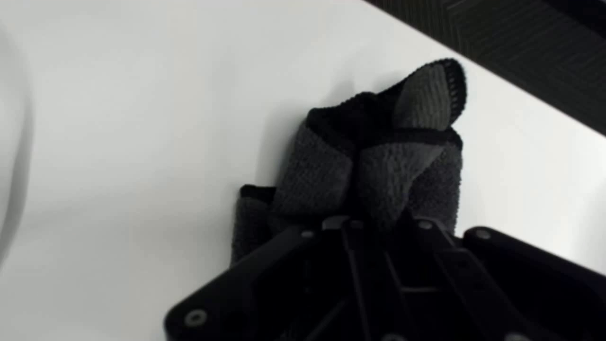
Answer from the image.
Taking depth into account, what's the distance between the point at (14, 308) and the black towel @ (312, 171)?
Approx. 14.5 cm

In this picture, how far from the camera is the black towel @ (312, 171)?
Approx. 15.1 cm

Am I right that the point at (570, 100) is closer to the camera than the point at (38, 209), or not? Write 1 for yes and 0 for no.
0

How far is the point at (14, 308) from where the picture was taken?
Approx. 15.4 cm

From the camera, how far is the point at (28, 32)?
Approx. 17.5 cm

